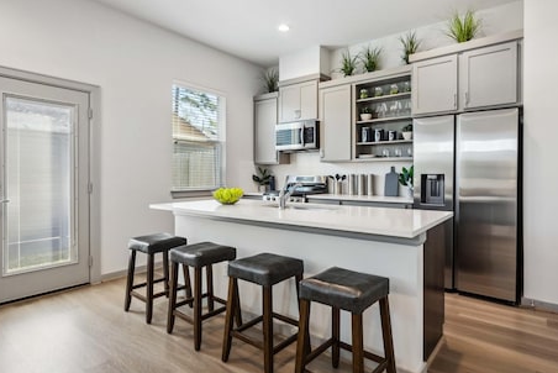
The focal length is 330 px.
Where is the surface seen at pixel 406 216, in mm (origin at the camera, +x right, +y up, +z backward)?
(818, -193, -2074)

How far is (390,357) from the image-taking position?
1.71 m

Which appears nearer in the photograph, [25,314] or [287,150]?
[25,314]

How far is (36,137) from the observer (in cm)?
331

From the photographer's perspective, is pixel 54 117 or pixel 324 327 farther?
pixel 54 117

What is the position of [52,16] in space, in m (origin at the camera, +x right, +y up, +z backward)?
(-2.18, 1.64, -3.34)

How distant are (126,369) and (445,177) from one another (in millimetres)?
3103

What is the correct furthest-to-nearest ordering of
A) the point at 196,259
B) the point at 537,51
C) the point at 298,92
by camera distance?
the point at 298,92 → the point at 537,51 → the point at 196,259

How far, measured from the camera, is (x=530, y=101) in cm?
280

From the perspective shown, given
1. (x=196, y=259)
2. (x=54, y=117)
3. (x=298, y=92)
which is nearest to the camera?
(x=196, y=259)

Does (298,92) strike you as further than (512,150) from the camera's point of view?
Yes

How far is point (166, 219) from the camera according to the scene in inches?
170

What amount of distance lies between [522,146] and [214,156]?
3866 mm

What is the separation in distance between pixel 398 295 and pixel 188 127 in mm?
3685

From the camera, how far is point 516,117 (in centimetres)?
281

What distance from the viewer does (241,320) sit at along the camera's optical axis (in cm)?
250

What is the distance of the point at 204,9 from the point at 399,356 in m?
3.77

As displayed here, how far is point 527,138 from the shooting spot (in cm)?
282

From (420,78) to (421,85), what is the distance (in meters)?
0.09

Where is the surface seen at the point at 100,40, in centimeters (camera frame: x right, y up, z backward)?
(-191, 158, -369)

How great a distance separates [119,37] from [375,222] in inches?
141

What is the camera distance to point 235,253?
2.55 m

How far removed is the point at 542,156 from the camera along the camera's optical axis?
2.74 metres
